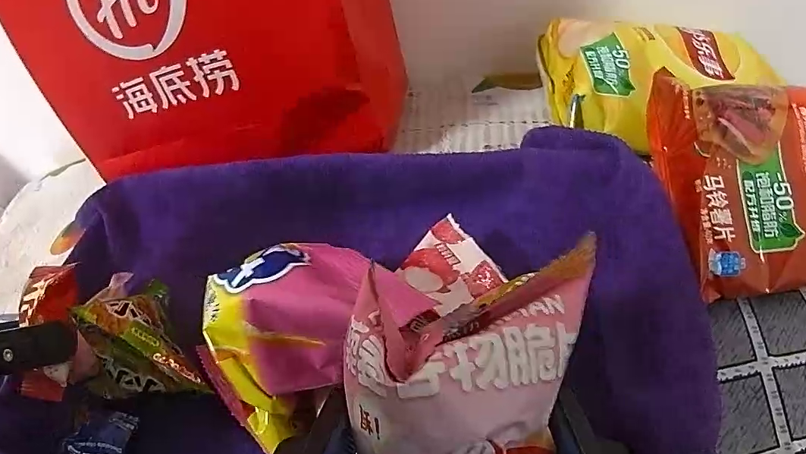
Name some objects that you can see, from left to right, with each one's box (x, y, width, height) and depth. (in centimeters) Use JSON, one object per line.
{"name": "green snack packet", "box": [71, 281, 140, 118], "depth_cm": 16.4}
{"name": "pink yellow candy bag", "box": [203, 243, 232, 210], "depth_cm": 13.2}
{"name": "yellow chip bag", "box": [538, 19, 245, 135], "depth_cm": 22.9}

